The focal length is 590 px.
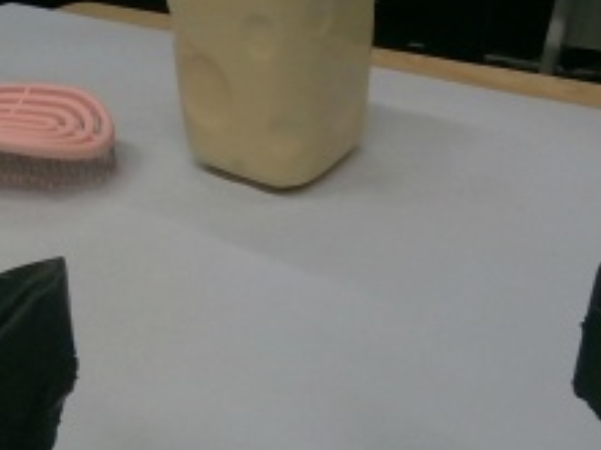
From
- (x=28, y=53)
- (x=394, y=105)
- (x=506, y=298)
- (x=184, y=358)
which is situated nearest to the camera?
(x=184, y=358)

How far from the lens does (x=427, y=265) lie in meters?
0.264

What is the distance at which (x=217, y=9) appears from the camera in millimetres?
267

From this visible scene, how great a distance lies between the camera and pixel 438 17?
1818 millimetres

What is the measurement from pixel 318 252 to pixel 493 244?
0.262 feet

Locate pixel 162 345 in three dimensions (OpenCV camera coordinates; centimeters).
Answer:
(-5.3, 4.6, 22.4)

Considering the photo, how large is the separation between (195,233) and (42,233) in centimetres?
7.6

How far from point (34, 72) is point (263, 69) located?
27.8cm

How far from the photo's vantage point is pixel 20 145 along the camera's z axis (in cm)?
29.3

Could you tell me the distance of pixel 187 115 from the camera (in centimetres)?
31.6

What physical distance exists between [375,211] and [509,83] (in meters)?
0.248

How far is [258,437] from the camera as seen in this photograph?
7.47 inches

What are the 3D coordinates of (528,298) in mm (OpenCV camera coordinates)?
(92, 30, 246)

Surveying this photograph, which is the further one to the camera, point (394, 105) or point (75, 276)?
point (394, 105)

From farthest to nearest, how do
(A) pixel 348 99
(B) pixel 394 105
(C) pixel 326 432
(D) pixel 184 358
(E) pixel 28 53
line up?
(E) pixel 28 53
(B) pixel 394 105
(A) pixel 348 99
(D) pixel 184 358
(C) pixel 326 432

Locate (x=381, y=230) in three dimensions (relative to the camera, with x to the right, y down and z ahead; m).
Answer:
(0.038, 0.003, 0.286)

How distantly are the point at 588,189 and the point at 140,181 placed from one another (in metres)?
0.236

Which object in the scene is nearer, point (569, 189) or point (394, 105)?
point (569, 189)

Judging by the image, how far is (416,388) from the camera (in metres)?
0.207

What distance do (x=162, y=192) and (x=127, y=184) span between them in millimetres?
23

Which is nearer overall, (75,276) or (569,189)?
(75,276)

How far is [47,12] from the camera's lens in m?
0.595

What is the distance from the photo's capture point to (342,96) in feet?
0.993
